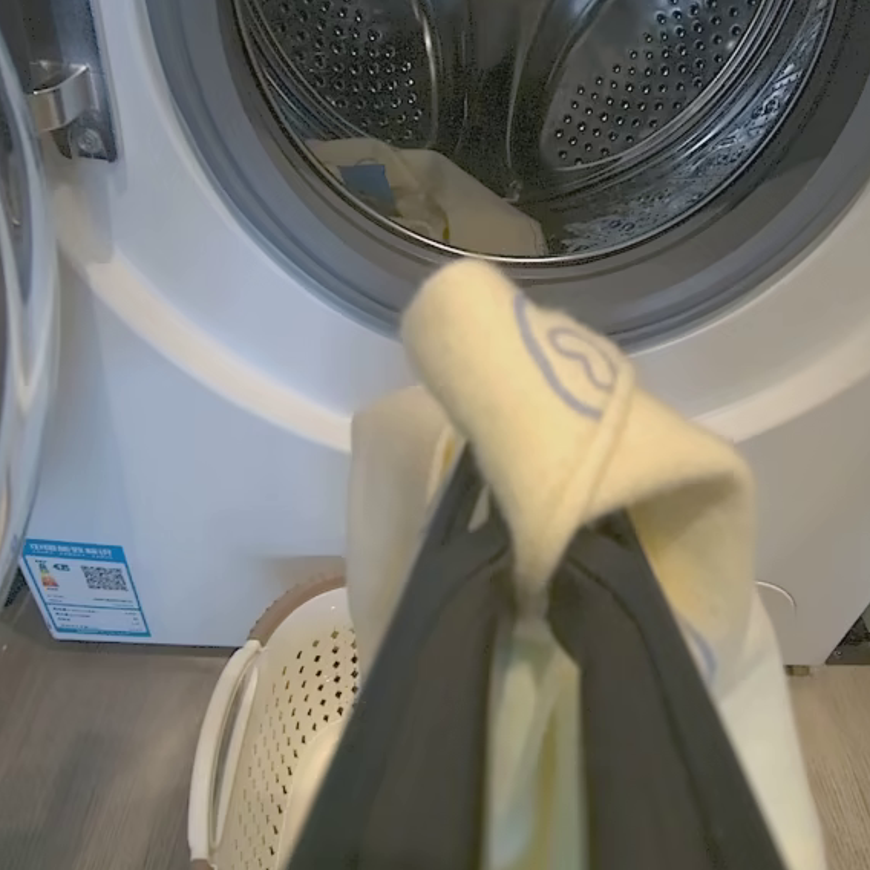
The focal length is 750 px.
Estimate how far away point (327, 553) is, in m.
0.483
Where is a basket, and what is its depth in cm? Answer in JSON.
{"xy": [288, 683], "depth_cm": 47.8}
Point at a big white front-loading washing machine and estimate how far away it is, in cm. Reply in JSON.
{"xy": [65, 83], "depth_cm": 29.7}
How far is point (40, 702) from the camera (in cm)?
52.2
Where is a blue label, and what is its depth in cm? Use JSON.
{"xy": [78, 573], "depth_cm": 48.2}
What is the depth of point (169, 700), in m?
0.536
